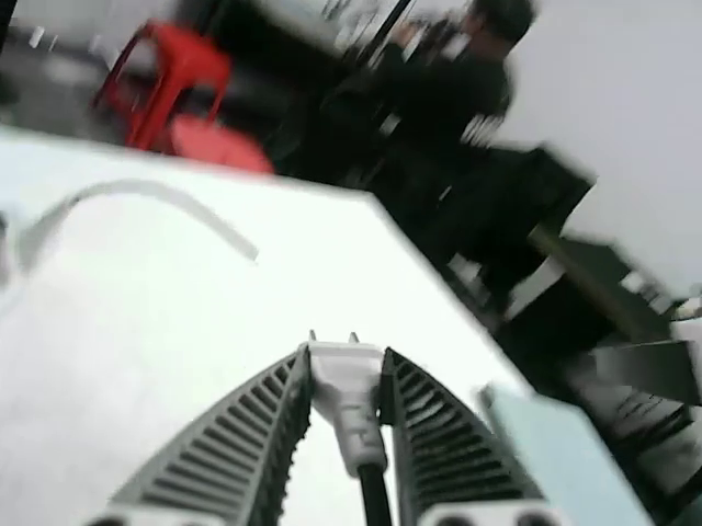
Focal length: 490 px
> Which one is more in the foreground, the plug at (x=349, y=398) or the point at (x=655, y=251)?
The plug at (x=349, y=398)
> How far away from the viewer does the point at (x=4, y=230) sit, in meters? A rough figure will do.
0.31 meters
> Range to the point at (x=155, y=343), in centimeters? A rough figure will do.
33 centimeters
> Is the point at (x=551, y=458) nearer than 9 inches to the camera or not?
No
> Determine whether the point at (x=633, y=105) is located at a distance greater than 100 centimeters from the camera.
Yes
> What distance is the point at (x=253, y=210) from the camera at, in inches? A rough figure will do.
21 inches
